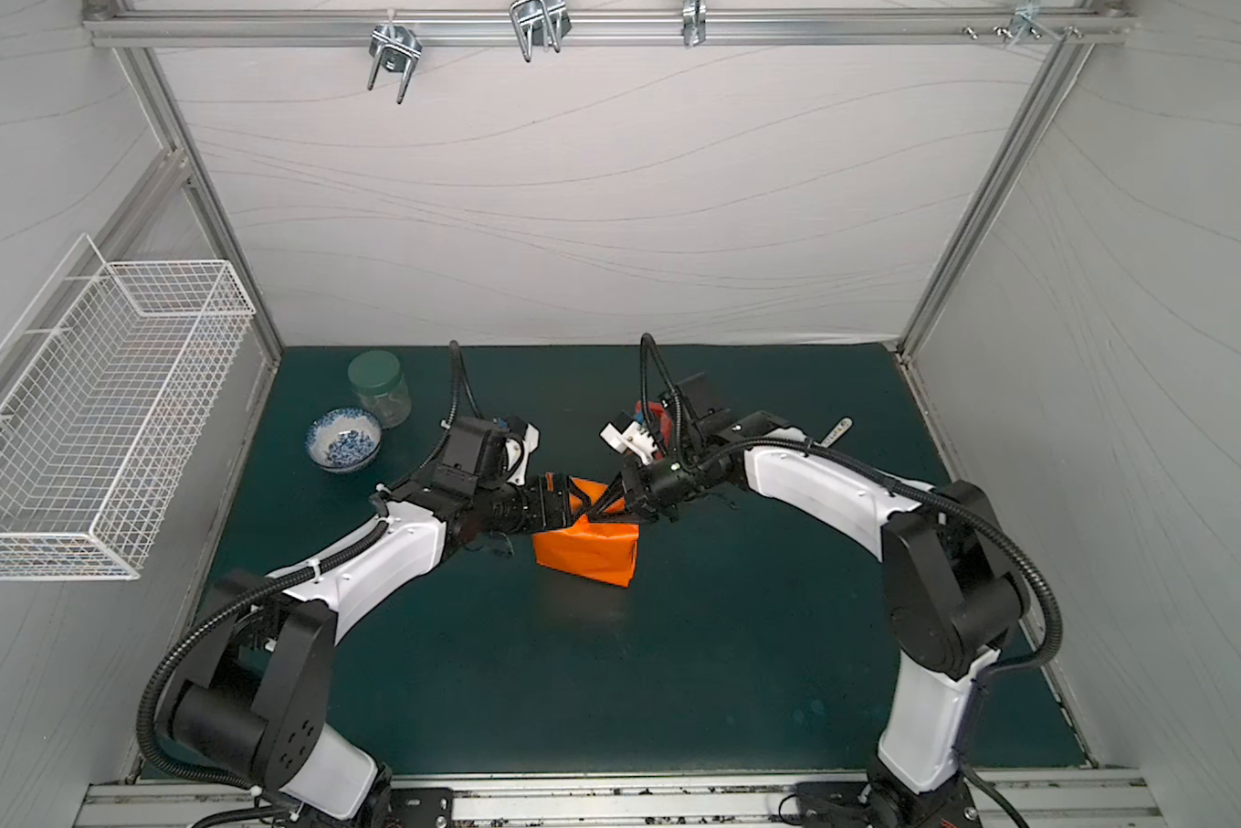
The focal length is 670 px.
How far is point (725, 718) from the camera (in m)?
0.831
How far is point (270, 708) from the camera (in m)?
0.442
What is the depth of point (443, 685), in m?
0.875
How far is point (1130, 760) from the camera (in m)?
0.802
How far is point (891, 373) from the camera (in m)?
1.231
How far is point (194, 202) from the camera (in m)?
1.003
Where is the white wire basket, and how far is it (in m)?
(47, 461), 0.682 m
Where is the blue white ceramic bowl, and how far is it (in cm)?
(343, 440), 109.5 cm
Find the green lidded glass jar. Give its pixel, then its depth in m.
(377, 377), 1.056 m
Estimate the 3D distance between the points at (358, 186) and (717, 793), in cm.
96.6
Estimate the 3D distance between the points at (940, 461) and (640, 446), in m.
0.576
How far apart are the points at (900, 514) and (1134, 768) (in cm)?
60.0
